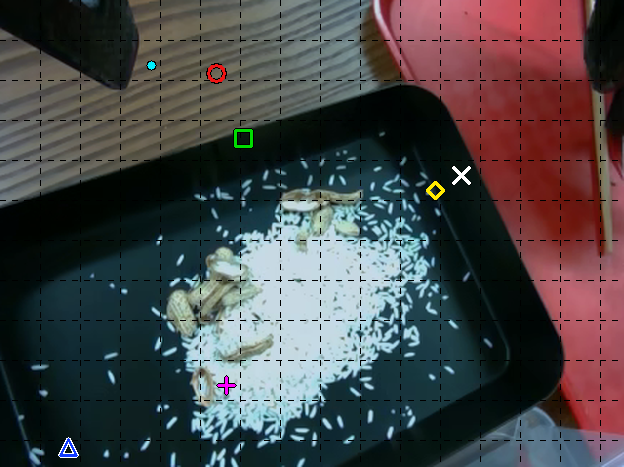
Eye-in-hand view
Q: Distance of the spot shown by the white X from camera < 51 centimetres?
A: yes
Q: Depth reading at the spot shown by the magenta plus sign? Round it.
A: Looks like 25 centimetres.
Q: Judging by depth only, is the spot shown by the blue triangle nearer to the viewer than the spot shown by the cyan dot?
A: yes
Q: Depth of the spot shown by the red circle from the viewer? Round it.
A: Somewhere near 29 centimetres.
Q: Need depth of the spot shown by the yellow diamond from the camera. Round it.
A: Depth: 29 centimetres.
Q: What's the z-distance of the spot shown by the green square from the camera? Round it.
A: Somewhere near 25 centimetres.
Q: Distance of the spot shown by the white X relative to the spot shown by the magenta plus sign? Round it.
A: Straight line: 17 centimetres.
